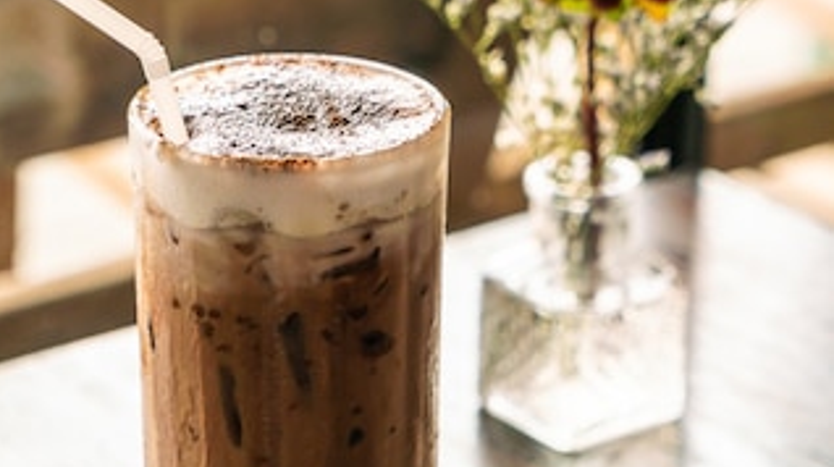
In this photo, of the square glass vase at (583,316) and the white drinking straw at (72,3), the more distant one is the square glass vase.
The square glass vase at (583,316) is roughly 5.4 cm across.
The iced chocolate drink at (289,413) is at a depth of 79.0 cm.
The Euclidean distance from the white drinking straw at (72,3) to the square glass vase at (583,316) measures 22.6 cm.
